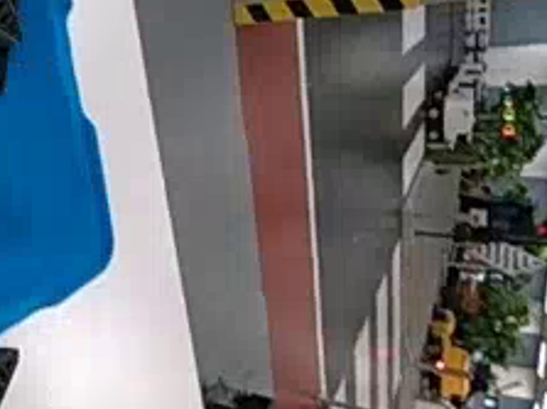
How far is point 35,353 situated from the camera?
459 mm

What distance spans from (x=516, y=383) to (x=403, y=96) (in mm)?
8944

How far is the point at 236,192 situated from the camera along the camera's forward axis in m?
2.546

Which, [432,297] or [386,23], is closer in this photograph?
[386,23]

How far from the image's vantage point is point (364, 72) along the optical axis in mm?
4861

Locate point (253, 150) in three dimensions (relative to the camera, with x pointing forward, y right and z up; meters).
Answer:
(2.820, -0.111, 0.287)

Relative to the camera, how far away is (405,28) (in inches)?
268.18

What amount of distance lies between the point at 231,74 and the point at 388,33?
12.525 feet

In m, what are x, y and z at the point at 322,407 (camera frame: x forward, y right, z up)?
(4.186, 0.366, -1.576)

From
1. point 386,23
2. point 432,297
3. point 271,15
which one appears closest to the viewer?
point 271,15

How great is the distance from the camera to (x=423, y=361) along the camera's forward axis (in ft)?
30.510

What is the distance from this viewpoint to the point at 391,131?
6.164 metres

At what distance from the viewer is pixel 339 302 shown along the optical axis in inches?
176.94

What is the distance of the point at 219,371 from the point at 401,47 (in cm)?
517.0

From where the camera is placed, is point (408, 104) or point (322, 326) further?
point (408, 104)

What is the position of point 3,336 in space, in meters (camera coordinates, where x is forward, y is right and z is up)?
(0.425, -0.227, -0.112)

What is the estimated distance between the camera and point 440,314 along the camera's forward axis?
1087.6 centimetres

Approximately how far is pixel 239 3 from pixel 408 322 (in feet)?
21.485

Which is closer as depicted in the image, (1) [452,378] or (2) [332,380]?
(2) [332,380]

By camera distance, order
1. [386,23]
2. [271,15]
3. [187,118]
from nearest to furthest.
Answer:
[187,118]
[271,15]
[386,23]

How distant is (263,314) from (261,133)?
0.995m

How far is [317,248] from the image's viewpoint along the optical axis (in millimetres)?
3850

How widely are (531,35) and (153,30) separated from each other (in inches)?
507.91
